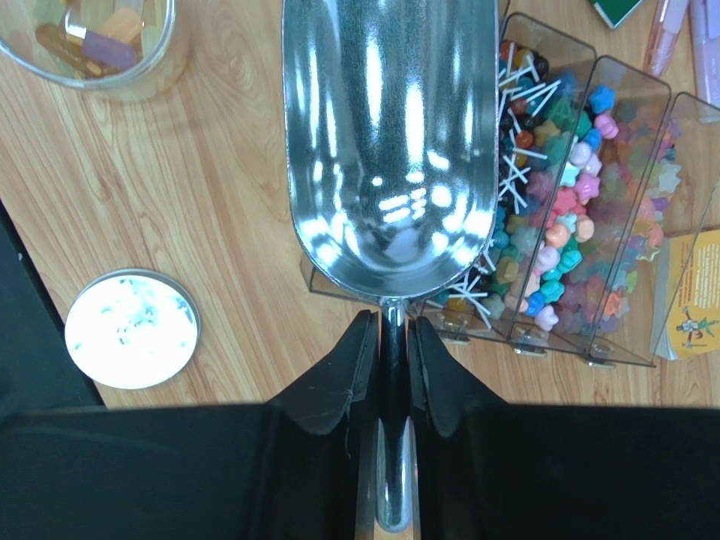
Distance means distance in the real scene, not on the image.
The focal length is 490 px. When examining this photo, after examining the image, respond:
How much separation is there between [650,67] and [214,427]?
503 mm

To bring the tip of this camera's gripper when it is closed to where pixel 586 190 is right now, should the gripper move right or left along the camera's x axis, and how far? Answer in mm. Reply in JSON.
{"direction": "right", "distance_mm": 183}

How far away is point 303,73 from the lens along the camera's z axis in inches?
4.80

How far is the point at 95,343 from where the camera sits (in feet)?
1.140

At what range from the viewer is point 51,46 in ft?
0.978

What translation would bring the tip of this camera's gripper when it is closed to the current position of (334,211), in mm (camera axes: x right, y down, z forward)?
(-17, -32, -24)

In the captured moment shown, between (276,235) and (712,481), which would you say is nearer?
(712,481)

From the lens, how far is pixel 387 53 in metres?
0.115

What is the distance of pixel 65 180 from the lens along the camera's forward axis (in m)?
0.330

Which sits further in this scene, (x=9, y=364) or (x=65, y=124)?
(x=9, y=364)

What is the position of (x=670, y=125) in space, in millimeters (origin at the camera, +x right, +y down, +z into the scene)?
(290, -135, 427)

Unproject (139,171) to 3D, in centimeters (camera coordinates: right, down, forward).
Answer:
(-14.9, -6.7, 34.0)

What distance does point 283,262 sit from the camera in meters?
0.379

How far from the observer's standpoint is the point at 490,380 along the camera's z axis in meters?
0.455

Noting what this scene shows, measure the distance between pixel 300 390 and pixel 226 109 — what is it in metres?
0.300

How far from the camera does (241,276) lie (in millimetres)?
374

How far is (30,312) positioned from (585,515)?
392 millimetres

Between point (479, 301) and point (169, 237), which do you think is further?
point (479, 301)

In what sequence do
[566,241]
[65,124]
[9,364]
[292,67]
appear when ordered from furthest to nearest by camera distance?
[566,241] → [9,364] → [65,124] → [292,67]

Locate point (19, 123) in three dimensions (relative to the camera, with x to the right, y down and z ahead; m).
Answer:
(-0.212, -0.092, 0.317)

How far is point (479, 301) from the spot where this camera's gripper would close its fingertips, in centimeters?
27.4

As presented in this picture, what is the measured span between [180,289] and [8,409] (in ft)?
0.460

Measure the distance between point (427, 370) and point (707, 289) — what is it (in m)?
0.521

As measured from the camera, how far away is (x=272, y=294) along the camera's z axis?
0.383 m

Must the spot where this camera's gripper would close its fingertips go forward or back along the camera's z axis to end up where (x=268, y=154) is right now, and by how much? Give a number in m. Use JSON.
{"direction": "forward", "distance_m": 0.208}

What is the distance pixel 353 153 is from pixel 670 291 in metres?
0.471

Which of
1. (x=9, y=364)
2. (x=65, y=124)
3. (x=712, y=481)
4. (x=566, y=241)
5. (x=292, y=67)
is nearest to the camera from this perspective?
(x=712, y=481)
